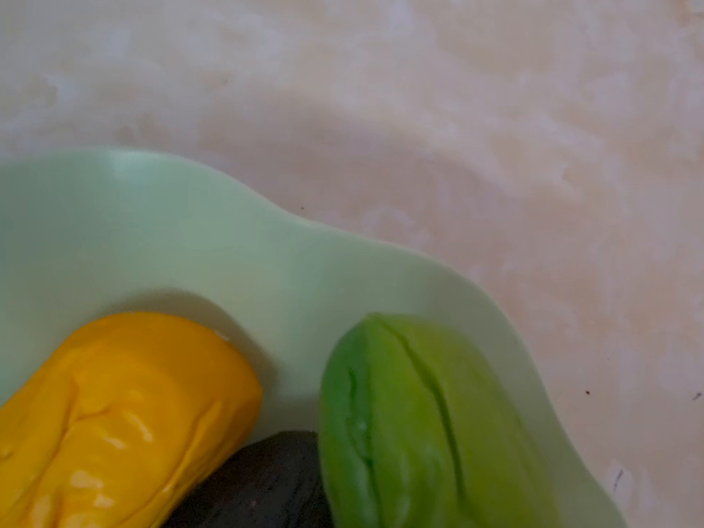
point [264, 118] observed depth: 0.188 meters
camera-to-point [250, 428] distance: 0.133 meters
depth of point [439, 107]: 0.190 meters
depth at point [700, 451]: 0.158 meters
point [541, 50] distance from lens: 0.198 meters
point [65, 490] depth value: 0.110 meters
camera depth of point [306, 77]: 0.192 meters
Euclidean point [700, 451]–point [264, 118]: 0.204 meters
